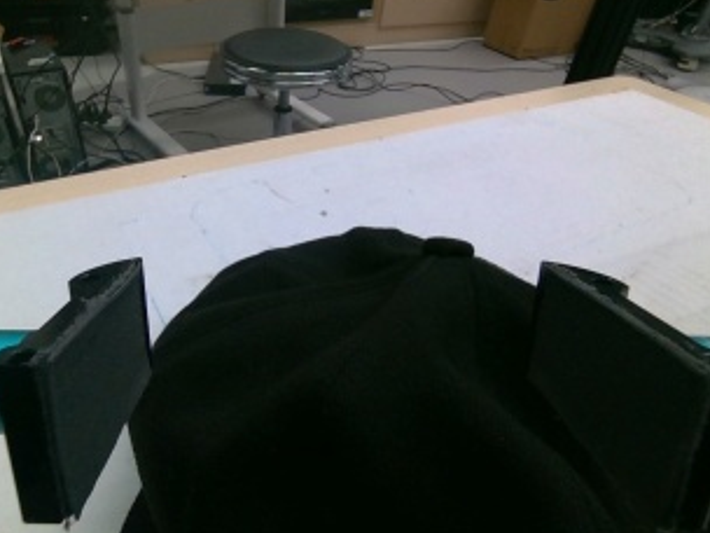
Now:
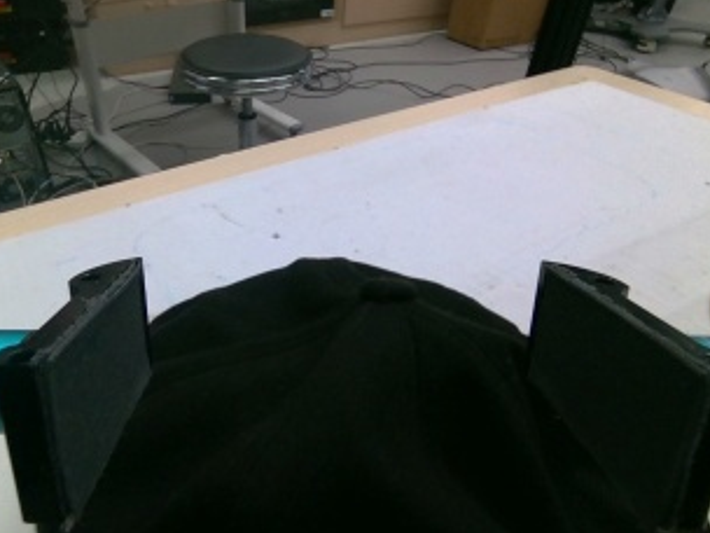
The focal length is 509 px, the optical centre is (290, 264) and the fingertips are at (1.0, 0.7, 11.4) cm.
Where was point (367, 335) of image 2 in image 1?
[432, 281]
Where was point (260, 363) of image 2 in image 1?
[333, 301]
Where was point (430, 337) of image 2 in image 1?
[488, 286]
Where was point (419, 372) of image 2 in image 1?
[478, 313]
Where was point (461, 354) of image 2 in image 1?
[515, 300]
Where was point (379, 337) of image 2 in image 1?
[443, 283]
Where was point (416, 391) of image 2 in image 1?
[476, 328]
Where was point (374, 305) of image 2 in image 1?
[437, 258]
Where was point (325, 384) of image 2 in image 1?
[397, 315]
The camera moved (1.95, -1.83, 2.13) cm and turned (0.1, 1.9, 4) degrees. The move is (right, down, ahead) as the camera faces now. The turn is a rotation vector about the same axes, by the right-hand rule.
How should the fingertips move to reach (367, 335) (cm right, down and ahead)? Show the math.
Match in image 1: (432, 281)
Lens distortion: small
With the camera's turn undone = (432, 281) rotated by (-0.1, -1.9, -4) degrees = (415, 272)
Disparity in y = 272 − 335 = -63 px
Pixels from centre = 272 − 264 = 8 px
Depth = (focal length × move down − pixels from centre × move ahead) / disparity = (509 × (-1.83) − 8 × 2.13) / (-63) = (-931.47 − 17.04) / (-63) = -948.51 / (-63) = 15.1 cm
Right of the camera = (x − centre x) × depth / focal length = (367 − 290) × 15.1 / 509 = 2.3 cm
Down from the camera = (y − centre y) × depth / focal length = (335 − 264) × 15.1 / 509 = 2.1 cm
Offset = (right, down, depth) − fingertips = (2.3, 2.1, 15.1) − (1.0, 0.7, 11.4) = (1.3, 1.4, 3.7) cm
Would closing now pinch that exact spot? no
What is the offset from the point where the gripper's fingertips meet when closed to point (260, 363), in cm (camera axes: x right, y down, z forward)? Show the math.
Match in image 1: (333, 301)
Lens distortion: small
With the camera's turn undone = (333, 301) rotated by (-0.1, -1.9, -4) degrees = (319, 299)
Disparity in y = 299 − 363 = -64 px
Pixels from centre = 299 − 264 = 35 px
Depth = (focal length × move down − pixels from centre × move ahead) / disparity = (509 × (-1.83) − 35 × 2.13) / (-64) = (-931.47 − 74.55) / (-64) = -1006.02 / (-64) = 15.7 cm
Right of the camera = (x − centre x) × depth / focal length = (260 − 290) × 15.7 / 509 = -0.9 cm
Down from the camera = (y − centre y) × depth / focal length = (363 − 264) × 15.7 / 509 = 3.1 cm
Offset = (right, down, depth) − fingertips = (-0.9, 3.1, 15.7) − (1.0, 0.7, 11.4) = (-1.9, 2.4, 4.3) cm
Would closing now pinch that exact spot? no
